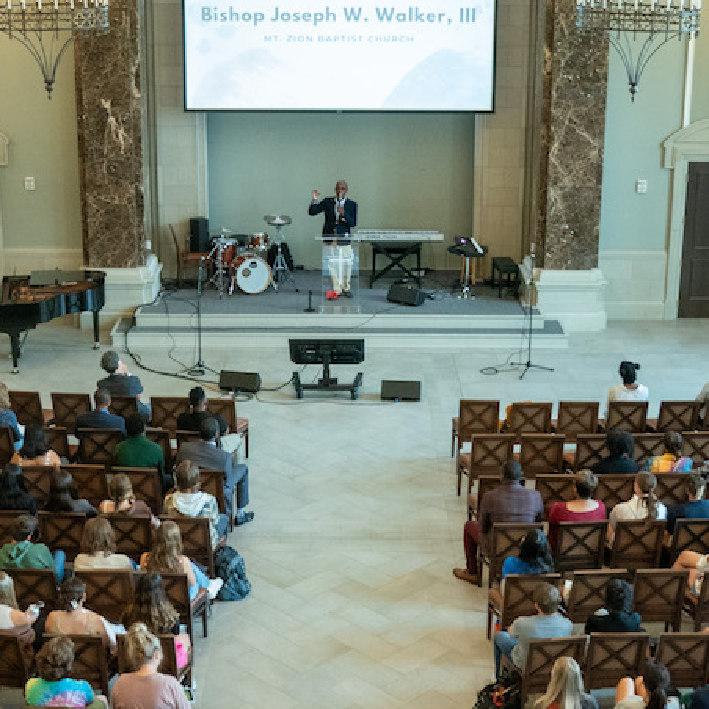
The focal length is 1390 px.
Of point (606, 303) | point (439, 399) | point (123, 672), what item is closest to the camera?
point (123, 672)

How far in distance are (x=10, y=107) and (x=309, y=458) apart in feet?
24.1

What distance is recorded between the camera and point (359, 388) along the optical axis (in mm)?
16101

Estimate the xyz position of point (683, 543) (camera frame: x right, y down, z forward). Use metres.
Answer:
(2.51, 1.44, 10.67)

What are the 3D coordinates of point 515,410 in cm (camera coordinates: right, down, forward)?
(153, 53, 1329)

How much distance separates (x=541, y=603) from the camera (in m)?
8.97

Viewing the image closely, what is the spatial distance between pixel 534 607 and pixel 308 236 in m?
10.6

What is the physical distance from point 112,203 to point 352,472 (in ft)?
20.0

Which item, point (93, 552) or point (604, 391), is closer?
point (93, 552)

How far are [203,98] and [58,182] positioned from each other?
91.0 inches

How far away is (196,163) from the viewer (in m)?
19.1

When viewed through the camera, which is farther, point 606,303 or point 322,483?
point 606,303

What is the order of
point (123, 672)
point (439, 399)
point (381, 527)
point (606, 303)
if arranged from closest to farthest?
point (123, 672)
point (381, 527)
point (439, 399)
point (606, 303)

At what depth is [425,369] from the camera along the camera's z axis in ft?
55.4

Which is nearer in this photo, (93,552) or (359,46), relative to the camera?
(93,552)

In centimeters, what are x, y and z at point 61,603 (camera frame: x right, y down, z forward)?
(-191, 163, 914)

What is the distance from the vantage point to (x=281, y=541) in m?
12.3

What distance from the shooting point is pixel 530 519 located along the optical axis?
11.1m

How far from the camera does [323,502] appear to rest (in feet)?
43.1

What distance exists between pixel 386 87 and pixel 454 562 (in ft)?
26.6

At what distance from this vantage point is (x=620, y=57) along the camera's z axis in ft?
59.6

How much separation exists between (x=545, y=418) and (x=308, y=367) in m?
4.30

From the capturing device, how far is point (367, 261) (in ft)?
63.9
